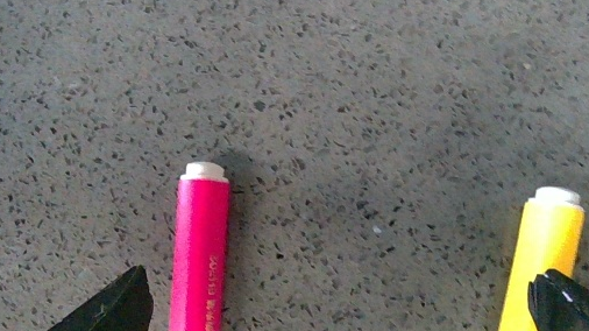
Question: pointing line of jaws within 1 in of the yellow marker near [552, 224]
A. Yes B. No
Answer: B

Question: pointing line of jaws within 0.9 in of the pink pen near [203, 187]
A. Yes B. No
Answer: B

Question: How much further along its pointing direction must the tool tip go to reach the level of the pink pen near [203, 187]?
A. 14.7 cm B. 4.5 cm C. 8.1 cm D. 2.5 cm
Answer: B

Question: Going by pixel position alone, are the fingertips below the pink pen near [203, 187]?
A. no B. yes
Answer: B

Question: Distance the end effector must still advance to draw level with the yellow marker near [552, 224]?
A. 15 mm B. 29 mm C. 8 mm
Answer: B

